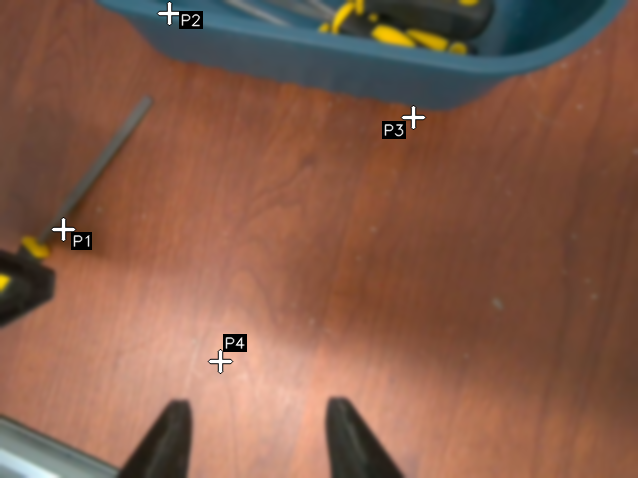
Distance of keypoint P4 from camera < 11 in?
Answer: Yes
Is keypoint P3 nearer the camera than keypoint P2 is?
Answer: No
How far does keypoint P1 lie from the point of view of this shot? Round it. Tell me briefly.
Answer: 7 in from the camera.
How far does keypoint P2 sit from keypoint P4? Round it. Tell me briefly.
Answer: About 7 in.
